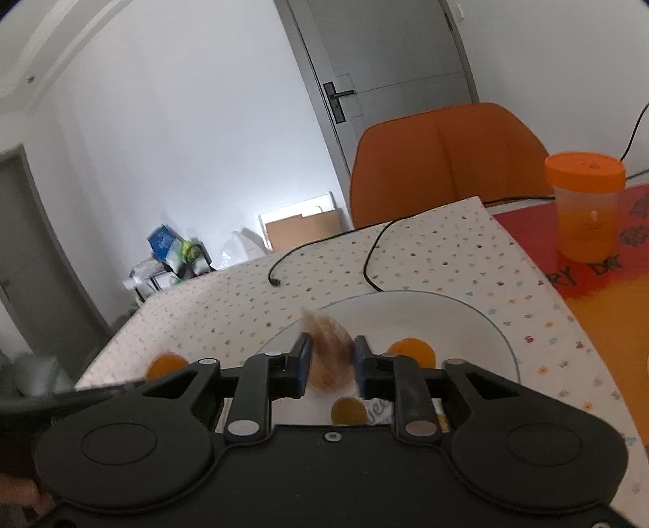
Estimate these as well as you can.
Does the gap between the lens and the blurred brownish fruit at [327, 353] exceed 0.2 meters? Yes or no? no
Give me the depth of the spot at pixel [322, 94]. Answer in metres. Roughly is fine. about 1.4 meters
am i right that the spot at pixel [234, 72] is further from camera than the spot at pixel [578, 225]
Yes or no? yes
What's the camera's distance to the spot at pixel [314, 66], in metres? Roughly is fine. about 1.3 meters
What is the depth separation between the spot at pixel [390, 66] and the spot at pixel [148, 194], the farther of the two, in metres? Roughly is fine. about 0.5 meters
Estimate how far the blurred brownish fruit at [327, 353] lies from the spot at pixel [322, 94] in the physical scene. Answer in metres. Roughly is fine. about 1.6 meters
Determine whether the spot at pixel [487, 463] is positioned at a distance of less than 0.07 meters from the camera. Yes or no? yes
